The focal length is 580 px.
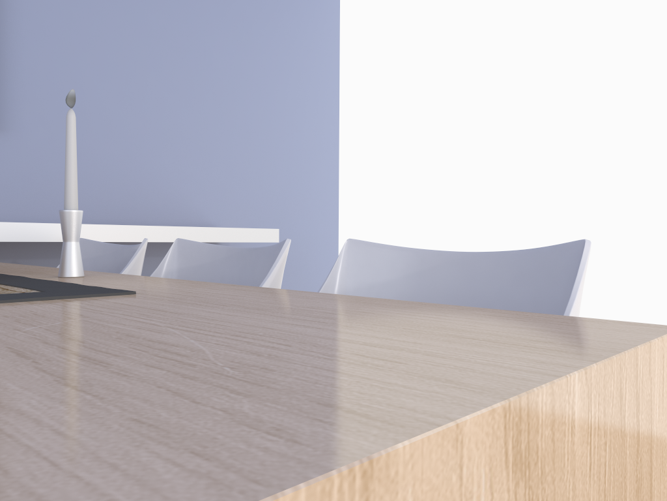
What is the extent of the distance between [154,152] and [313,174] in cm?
103

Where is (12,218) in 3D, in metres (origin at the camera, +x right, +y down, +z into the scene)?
(-1.25, -0.13, 2.25)

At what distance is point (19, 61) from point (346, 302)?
85.7 inches

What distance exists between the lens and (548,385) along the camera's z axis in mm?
287

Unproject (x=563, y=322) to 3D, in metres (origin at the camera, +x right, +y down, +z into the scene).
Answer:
(0.20, 0.06, 0.50)

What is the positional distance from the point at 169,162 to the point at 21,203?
0.69 meters

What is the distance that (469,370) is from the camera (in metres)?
0.31

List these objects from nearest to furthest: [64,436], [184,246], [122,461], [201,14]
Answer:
[122,461], [64,436], [184,246], [201,14]

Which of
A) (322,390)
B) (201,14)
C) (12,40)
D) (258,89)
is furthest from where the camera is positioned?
(258,89)

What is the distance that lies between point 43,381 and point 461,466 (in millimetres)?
203

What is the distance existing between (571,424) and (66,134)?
1020mm

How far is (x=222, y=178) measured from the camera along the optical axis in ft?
9.69

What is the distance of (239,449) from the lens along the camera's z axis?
0.19 meters

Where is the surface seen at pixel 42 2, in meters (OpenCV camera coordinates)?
(-1.17, -0.99, 2.31)

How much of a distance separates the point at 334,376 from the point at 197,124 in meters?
2.72

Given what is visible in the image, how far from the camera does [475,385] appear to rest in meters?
0.28

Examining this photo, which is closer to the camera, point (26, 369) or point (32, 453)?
point (32, 453)

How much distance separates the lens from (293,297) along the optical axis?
71cm

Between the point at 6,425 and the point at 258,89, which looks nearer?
the point at 6,425

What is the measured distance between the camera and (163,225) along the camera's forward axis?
2716 mm

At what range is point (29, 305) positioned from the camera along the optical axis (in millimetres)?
607

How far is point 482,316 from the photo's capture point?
540 mm

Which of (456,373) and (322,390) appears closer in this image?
(322,390)
